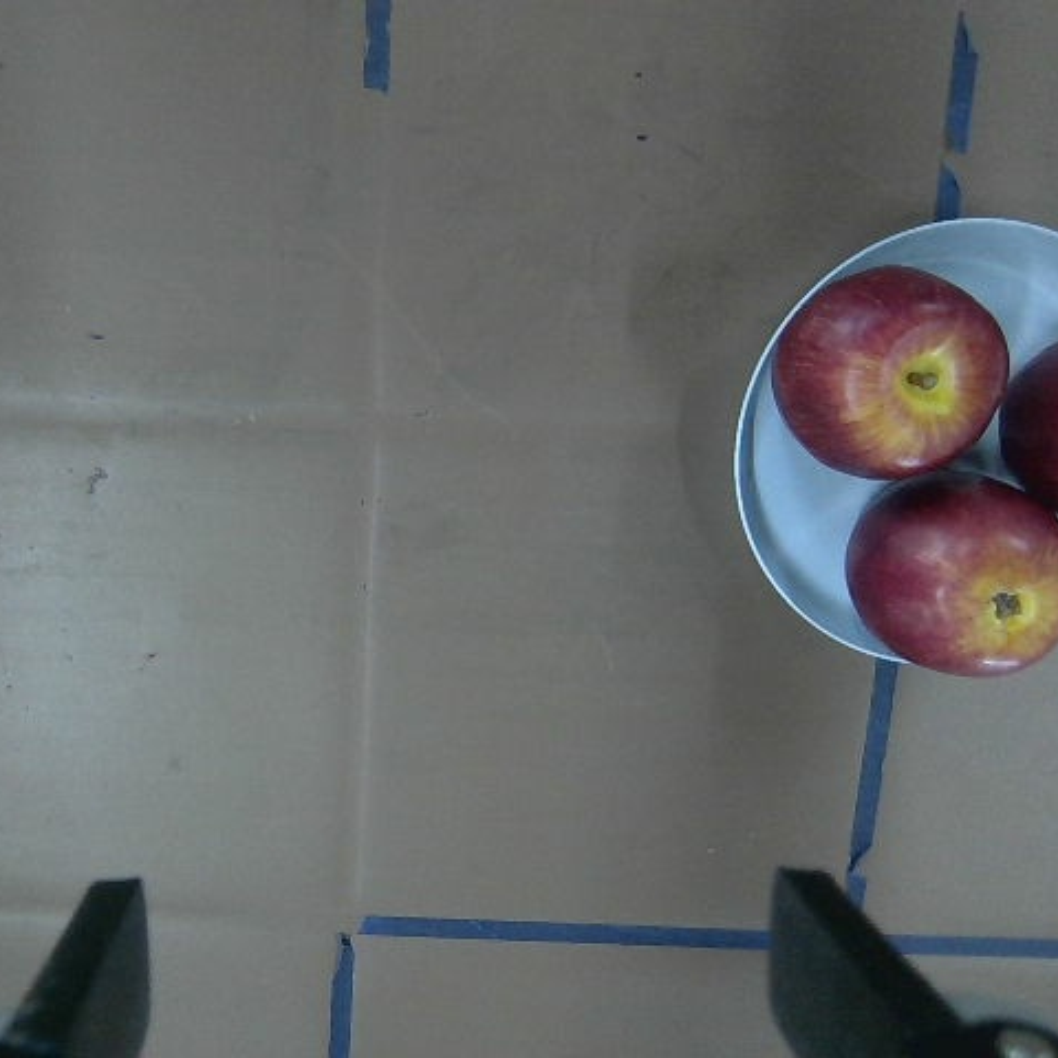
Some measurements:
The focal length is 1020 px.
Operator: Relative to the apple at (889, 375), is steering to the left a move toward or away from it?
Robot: Away from.
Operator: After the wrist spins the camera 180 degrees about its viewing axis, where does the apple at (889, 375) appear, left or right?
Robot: Left.
